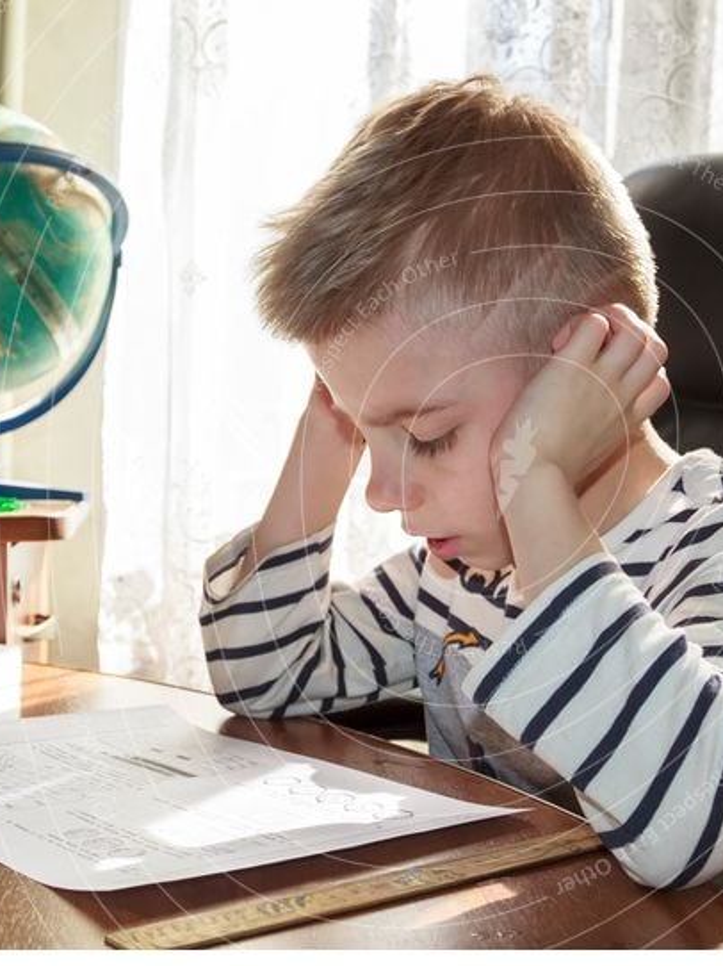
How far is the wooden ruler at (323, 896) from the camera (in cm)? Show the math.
Edge pixels: (116, 949), (594, 836)
Actual span ≈ 17.2 cm
Span in the image = √((594 − 116)² + (949 − 836)²) = 491 px
Focal length ≈ 1330 px
Distance = focal length × actual span ÷ span in the image = 1330 × 17.2 ÷ 491 = 46.6 cm
